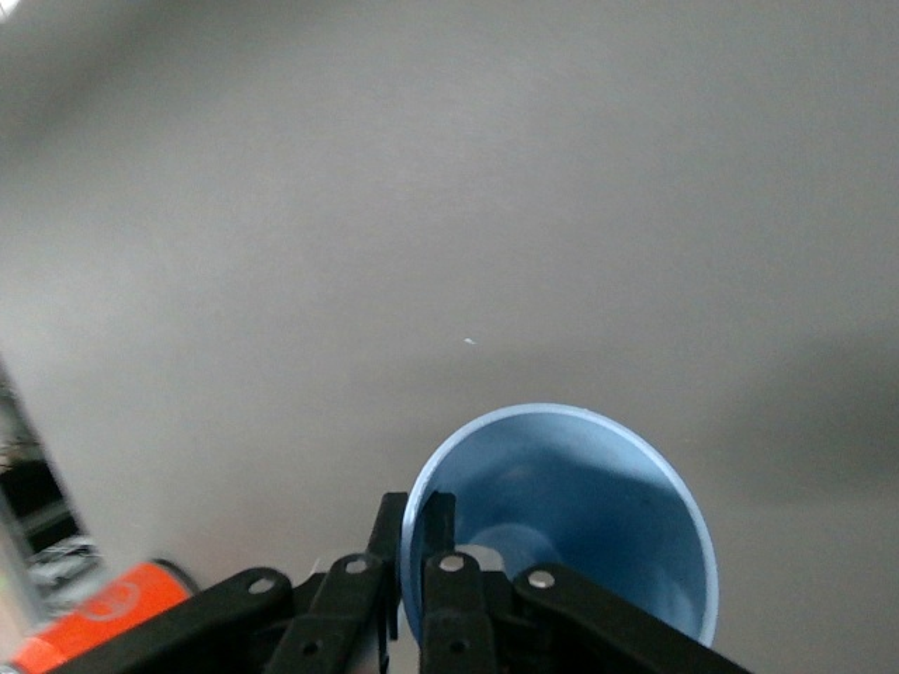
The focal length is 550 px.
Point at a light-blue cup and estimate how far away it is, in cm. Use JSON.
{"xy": [554, 483], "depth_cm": 18.8}
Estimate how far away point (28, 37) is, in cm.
61.0
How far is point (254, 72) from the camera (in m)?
0.463
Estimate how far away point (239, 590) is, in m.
0.109
